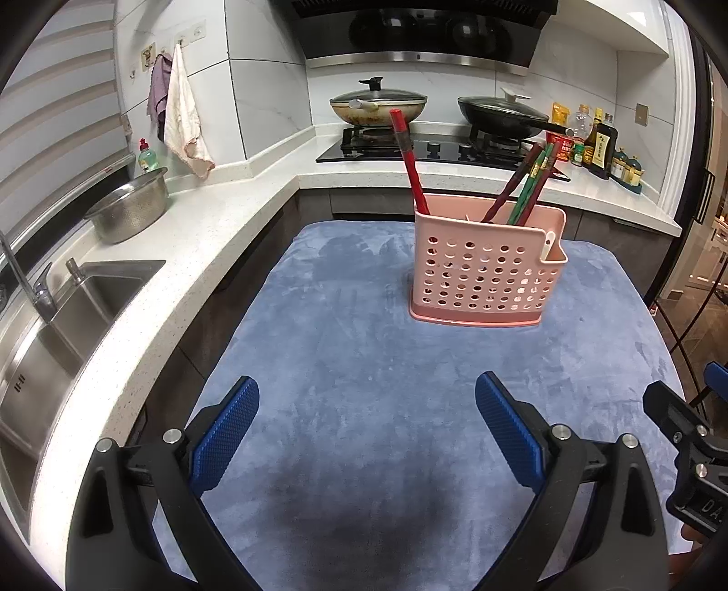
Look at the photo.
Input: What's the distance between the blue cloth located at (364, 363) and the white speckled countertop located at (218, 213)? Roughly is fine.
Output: 447 mm
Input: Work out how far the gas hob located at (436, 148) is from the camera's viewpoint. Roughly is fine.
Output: 689 mm
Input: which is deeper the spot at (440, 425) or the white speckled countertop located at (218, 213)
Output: The white speckled countertop located at (218, 213)
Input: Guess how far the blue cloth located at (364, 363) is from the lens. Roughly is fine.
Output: 310 mm
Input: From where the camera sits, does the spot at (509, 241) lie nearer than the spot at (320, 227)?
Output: Yes
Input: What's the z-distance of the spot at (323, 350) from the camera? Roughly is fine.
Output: 327 mm
